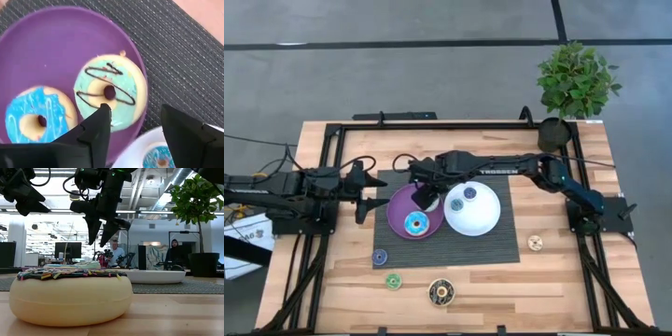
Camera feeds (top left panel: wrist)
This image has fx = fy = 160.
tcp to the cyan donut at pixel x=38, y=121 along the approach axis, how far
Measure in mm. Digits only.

63

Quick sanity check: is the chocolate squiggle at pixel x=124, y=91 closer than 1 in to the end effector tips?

No.

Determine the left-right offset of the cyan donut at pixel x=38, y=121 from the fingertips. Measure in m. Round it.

0.11 left

